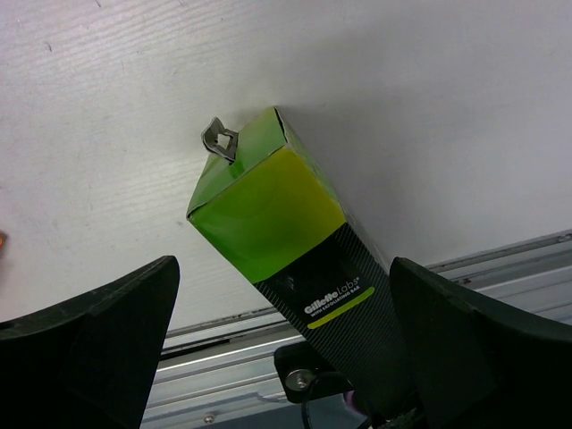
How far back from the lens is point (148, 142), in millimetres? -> 229 mm
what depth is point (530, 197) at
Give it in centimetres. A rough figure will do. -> 27 cm
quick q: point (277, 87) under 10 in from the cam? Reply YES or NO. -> YES
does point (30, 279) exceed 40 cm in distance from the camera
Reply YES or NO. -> NO
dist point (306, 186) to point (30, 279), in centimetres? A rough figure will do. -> 24 cm
